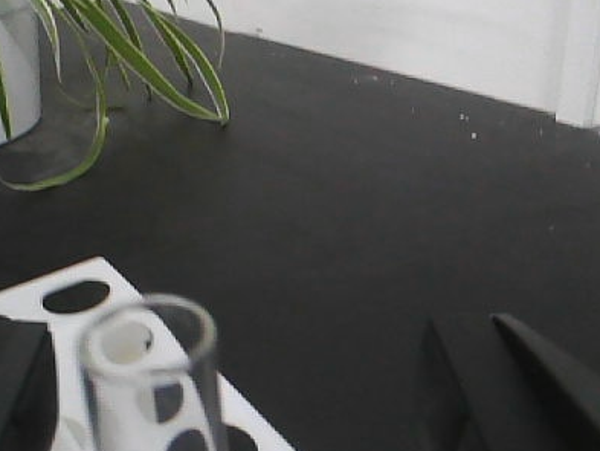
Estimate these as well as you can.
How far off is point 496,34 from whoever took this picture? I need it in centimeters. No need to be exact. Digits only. 66
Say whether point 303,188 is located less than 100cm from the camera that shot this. Yes.
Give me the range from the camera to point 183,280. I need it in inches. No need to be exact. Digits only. 17
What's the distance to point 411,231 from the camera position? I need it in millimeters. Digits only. 477
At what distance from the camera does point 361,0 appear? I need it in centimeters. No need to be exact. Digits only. 76
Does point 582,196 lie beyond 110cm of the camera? No.
